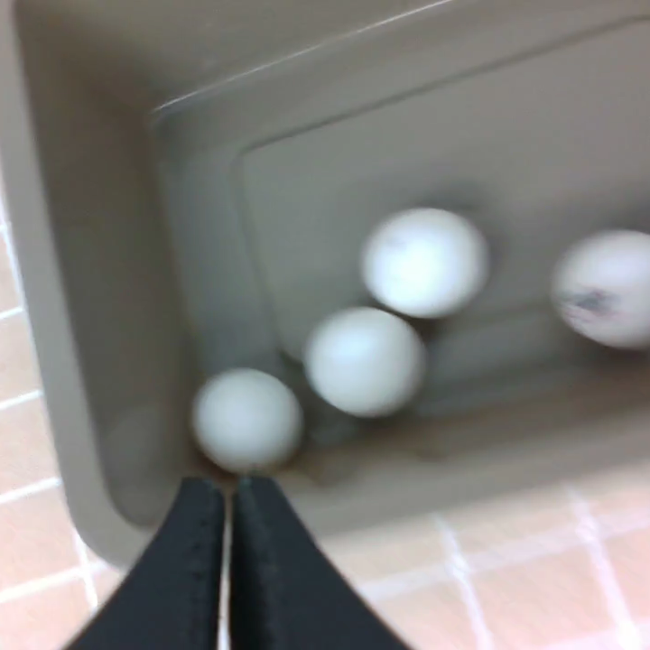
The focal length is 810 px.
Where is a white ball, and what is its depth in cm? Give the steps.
Position in the image: (364, 346)
Opposite edges: (312, 335), (417, 387)
Span in the image = √((417 - 312)² + (387 - 335)²) = 117 px
Real span ≈ 4.4 cm
Distance = focal length × real span / span in the image = 810 × 4.4 / 117 = 30.5 cm
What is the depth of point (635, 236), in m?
0.28
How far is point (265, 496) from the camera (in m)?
0.11
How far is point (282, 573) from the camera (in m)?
0.09
